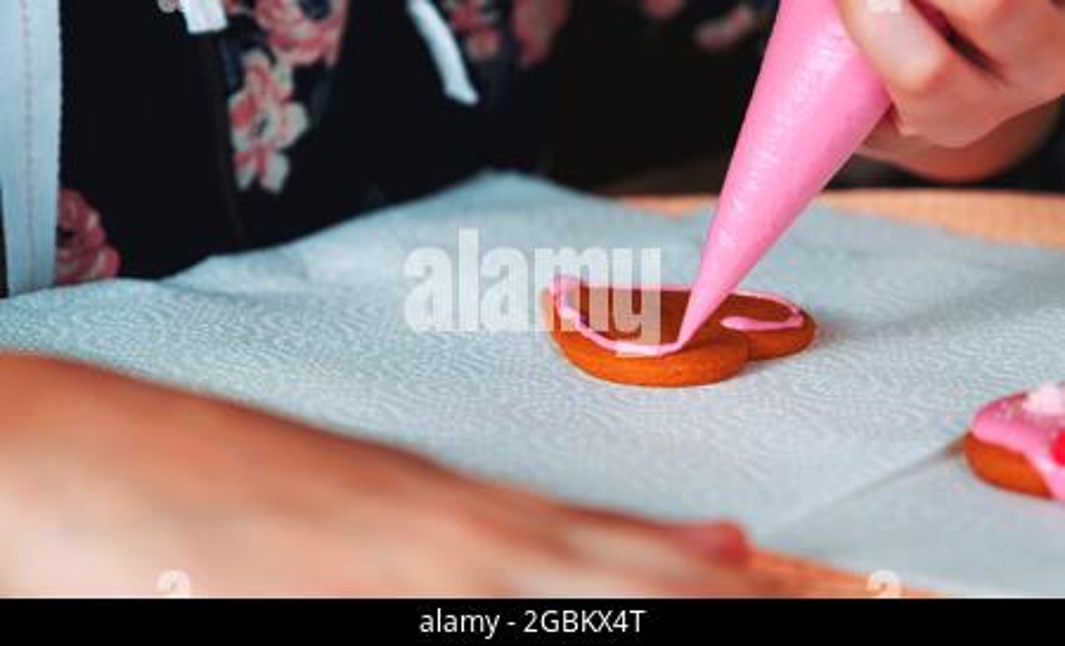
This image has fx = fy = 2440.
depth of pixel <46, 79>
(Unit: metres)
0.682 metres.
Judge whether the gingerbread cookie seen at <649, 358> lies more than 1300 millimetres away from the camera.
No.
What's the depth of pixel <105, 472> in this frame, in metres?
0.532 metres.
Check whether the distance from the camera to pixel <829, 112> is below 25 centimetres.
No.
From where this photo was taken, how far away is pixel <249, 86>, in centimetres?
74.5 centimetres.
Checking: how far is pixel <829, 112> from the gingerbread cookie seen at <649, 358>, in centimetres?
7.8 centimetres.
